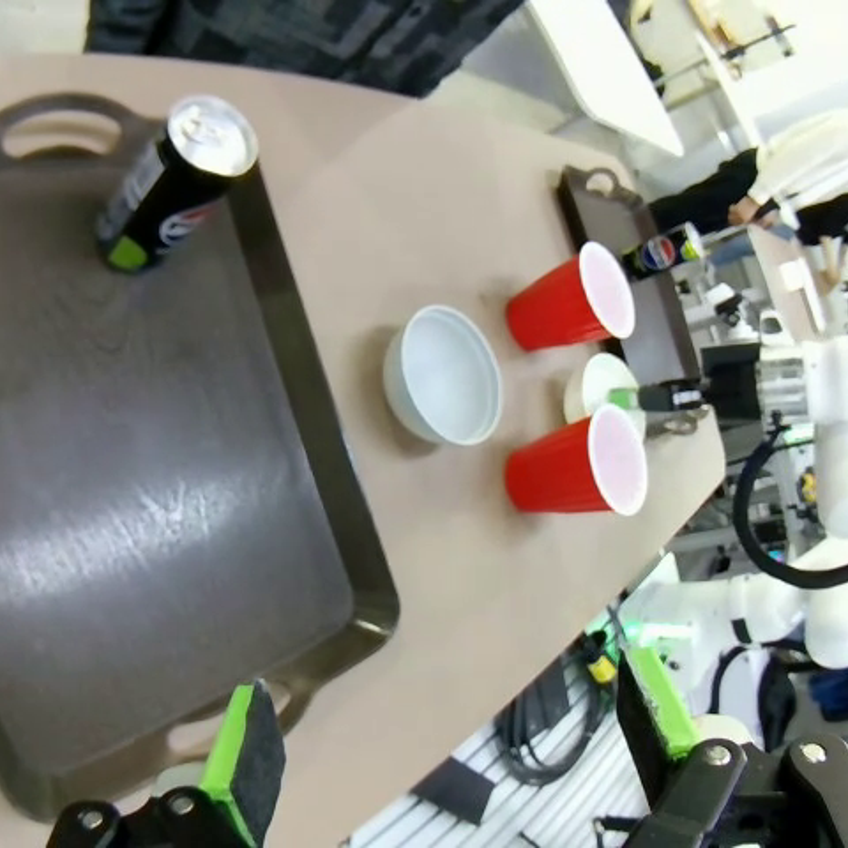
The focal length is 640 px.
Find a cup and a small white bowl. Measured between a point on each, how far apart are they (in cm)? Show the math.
Cup: pixel (580, 301), depth ≈ 56.7 cm
Small white bowl: pixel (442, 371), depth ≈ 55.6 cm
Gap across the image ≈ 14.6 cm
Depth gap = 56.7 - 55.6 = 1.1 cm
Straight-line distance = √(gap across the image² + depth gap²) = √(14.6² + 1.1²) = 14.6 cm
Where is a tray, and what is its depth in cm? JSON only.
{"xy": [131, 504], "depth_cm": 36.2}
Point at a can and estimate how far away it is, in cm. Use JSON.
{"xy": [202, 149], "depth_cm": 29.8}
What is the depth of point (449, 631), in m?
0.523
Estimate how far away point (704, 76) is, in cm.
429.2
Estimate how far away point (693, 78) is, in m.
4.370
